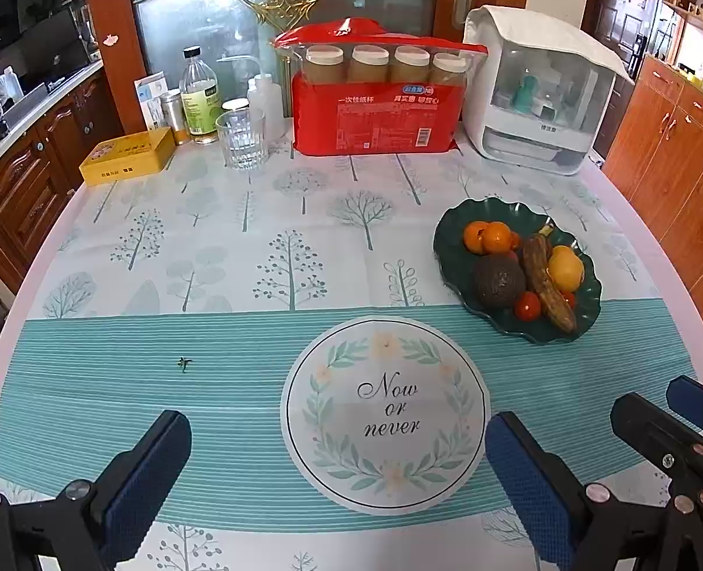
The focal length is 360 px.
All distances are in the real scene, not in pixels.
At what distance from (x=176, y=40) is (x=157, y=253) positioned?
48.8cm

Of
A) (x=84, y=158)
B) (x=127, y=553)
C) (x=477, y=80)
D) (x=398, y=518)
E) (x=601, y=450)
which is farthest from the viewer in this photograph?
(x=84, y=158)

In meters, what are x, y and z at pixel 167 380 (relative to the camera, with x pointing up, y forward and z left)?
(-0.096, 0.329, 0.191)

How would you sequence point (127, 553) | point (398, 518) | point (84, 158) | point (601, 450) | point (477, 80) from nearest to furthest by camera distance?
point (127, 553), point (398, 518), point (601, 450), point (477, 80), point (84, 158)

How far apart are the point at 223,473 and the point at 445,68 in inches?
24.33

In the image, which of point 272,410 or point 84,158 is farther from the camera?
point 84,158

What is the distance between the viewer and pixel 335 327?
38.0 centimetres

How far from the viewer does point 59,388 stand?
30.5 centimetres

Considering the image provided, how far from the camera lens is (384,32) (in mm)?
448

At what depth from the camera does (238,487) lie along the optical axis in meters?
0.269

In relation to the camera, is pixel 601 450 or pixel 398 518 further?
pixel 601 450

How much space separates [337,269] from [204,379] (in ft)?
0.659

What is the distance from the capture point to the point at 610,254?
0.487 meters

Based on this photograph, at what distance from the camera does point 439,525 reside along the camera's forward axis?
0.836ft

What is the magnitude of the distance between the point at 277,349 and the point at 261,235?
0.175 metres

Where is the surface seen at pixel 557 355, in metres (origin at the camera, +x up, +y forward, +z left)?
(-0.077, 0.368, -0.244)

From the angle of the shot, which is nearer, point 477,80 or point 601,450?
point 601,450

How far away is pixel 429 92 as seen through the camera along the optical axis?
509 mm

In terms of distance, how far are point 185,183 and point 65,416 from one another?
0.413 meters

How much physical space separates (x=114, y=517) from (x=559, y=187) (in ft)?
2.459

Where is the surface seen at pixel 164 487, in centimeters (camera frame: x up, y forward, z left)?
(-5.7, 8.1, 5.4)

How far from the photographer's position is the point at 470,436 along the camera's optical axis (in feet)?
1.013

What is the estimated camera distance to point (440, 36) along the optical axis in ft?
1.975
